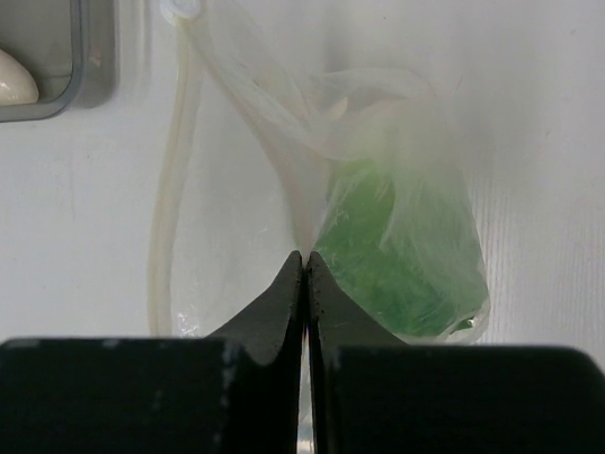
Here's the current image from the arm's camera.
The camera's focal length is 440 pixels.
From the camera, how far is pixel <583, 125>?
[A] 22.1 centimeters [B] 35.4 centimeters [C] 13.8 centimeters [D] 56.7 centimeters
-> [B] 35.4 centimeters
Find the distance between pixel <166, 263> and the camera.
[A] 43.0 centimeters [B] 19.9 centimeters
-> [A] 43.0 centimeters
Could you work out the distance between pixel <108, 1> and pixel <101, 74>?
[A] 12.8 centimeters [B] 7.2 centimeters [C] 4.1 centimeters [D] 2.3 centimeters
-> [B] 7.2 centimeters
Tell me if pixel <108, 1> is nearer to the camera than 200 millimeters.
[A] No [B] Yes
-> [A] No
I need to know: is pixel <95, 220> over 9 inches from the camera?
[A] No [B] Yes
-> [B] Yes
